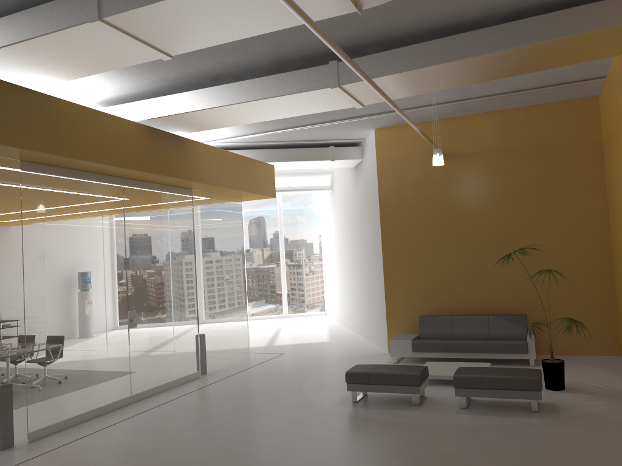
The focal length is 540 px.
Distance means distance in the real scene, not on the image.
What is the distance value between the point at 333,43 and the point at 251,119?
3.39m

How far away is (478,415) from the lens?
628 cm

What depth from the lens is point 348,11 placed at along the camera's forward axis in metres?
4.80

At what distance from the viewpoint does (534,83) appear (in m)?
8.48

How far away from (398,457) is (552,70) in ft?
19.5

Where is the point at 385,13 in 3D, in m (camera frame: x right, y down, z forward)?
(0.80, -2.35, 5.76)

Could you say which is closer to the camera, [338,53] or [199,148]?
[338,53]

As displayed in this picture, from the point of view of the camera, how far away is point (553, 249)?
377 inches

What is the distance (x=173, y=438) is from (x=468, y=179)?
695cm

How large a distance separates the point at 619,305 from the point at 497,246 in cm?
218

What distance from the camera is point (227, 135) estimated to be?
10.8m

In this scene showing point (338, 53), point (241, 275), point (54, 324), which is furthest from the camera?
point (241, 275)

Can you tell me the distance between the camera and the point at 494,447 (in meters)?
5.23

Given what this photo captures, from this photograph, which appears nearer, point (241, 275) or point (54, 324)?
point (54, 324)

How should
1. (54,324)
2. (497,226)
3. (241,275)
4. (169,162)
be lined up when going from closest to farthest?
(54,324) < (169,162) < (497,226) < (241,275)

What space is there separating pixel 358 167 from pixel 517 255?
14.1 feet

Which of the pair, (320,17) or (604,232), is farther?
(604,232)

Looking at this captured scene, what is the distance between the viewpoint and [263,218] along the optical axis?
18.6 meters

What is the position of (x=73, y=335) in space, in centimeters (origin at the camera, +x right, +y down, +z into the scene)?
(-304, 131, 689)

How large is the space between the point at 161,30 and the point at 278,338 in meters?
9.69

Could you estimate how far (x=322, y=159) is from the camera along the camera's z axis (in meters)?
11.9

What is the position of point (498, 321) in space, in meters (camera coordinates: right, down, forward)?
(3.31, 1.56, 9.52)

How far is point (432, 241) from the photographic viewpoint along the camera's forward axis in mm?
10393
